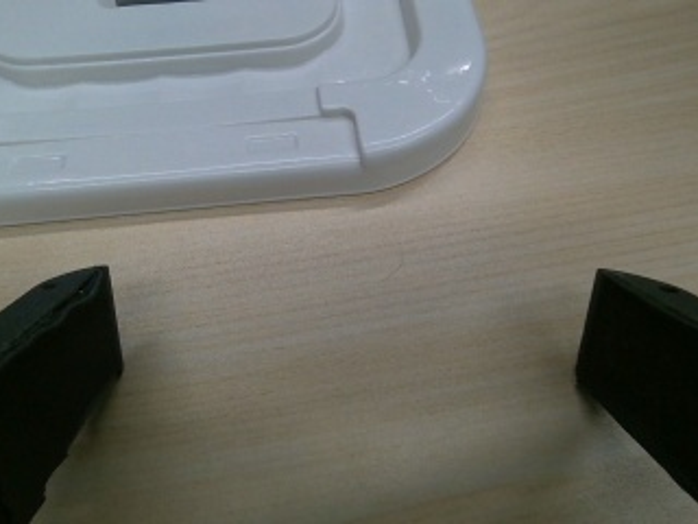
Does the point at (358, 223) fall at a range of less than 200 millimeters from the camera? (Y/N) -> Y
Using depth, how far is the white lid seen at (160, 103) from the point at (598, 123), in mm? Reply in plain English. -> Just about 118 millimeters.
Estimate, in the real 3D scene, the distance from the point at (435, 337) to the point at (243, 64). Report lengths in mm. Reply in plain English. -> The distance is about 87 millimeters.
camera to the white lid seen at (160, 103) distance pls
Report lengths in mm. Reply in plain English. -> 116 millimeters, roughly.
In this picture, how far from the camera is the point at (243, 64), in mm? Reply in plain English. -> Maybe 126 millimeters.
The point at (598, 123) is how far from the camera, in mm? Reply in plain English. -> The point at (598, 123) sits about 136 millimeters away.
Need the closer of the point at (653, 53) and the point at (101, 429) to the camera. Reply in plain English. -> The point at (101, 429), I think.
